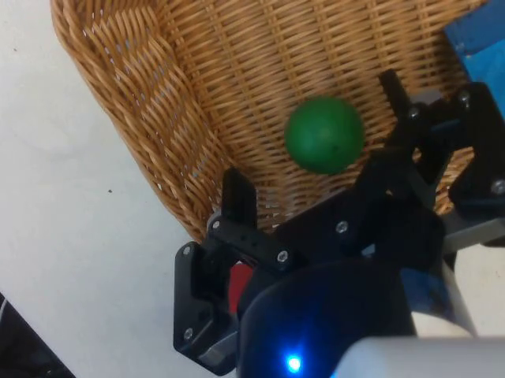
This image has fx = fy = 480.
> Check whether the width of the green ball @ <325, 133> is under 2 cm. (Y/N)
N.
